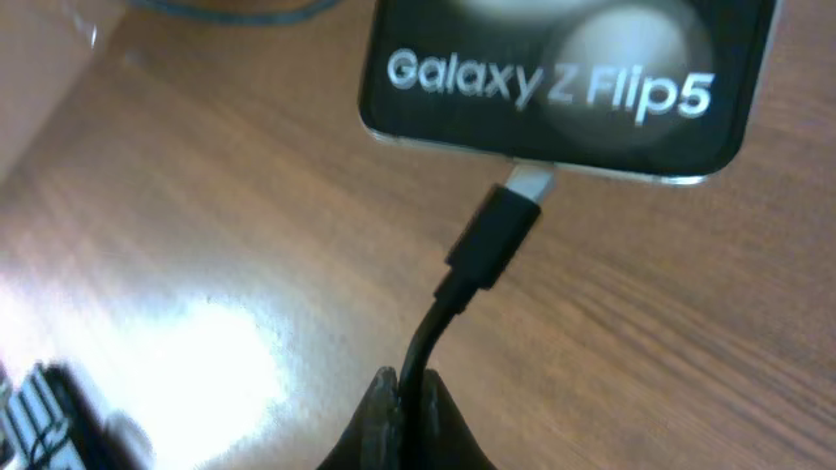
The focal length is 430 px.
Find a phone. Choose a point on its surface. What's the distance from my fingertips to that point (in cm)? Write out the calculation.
Where the fingertips would meet: at (413, 389), depth: about 9.5 cm
Phone: at (605, 85), depth: about 7.4 cm
Forward = object depth - fingertip depth = 7.4 - 9.5 = -2.1 cm
Right of the fingertips: about 3.4 cm
Down from the fingertips: about -6.1 cm
Total distance = sqrt(forward^2 + right^2 + down^2) = sqrt((-2.1)^2 + 3.4^2 + (-6.1)^2) = 7.3 cm
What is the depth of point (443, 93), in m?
0.084
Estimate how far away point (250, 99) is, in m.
0.466
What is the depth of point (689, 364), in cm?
23.9
